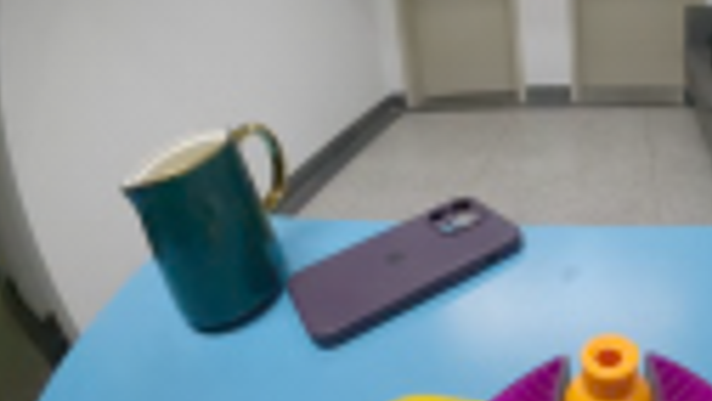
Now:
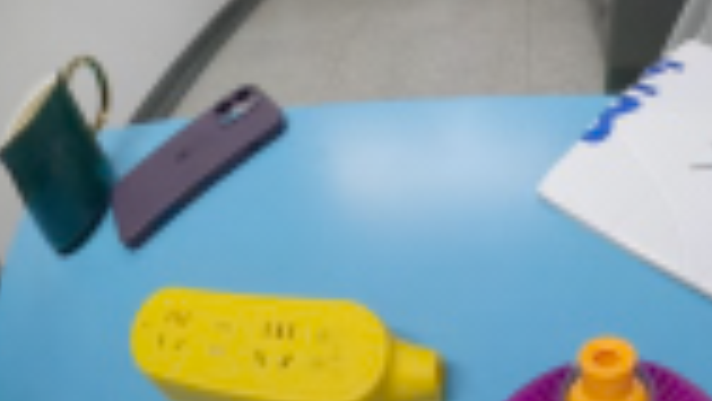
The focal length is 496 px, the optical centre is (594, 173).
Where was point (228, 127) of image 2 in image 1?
[451, 236]
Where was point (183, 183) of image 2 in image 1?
[399, 288]
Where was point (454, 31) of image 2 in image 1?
[580, 179]
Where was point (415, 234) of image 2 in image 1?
[704, 353]
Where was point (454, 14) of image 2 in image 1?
[579, 163]
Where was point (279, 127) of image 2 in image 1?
[516, 243]
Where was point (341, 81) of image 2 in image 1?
hidden
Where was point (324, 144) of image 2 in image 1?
[572, 264]
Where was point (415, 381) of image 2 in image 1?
out of view
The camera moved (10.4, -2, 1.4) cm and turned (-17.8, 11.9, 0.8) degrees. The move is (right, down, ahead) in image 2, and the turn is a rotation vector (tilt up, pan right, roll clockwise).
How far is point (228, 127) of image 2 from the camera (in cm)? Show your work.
In image 1: (451, 236)
Lens distortion: too large to triangulate
Depth ≈ 29.3 cm
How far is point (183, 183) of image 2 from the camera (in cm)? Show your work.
In image 1: (399, 288)
Lens distortion: too large to triangulate
Depth ≈ 24.9 cm
